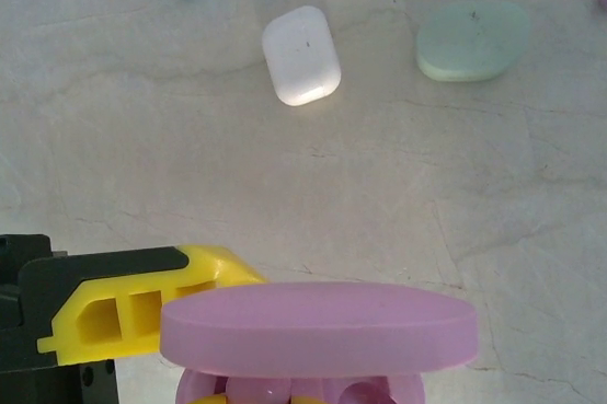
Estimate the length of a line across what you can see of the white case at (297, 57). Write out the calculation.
Real size ≈ 4.4 cm
Opposite edges: (268, 67), (333, 45)
Size in pixels = √((333 - 268)² + (67 - 45)²) = 69 px
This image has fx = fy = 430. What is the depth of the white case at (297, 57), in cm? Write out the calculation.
Distance from the camera = focal length × real size / size in pixels = 430 × 4.4 / 69 = 27.4 cm
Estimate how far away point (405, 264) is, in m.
0.283
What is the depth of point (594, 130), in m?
0.252
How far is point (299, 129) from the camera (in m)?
0.298
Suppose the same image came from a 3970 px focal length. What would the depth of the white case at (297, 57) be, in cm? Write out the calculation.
Distance from the camera = focal length × real size / size in pixels = 3970 × 4.4 / 69 = 253.2 cm
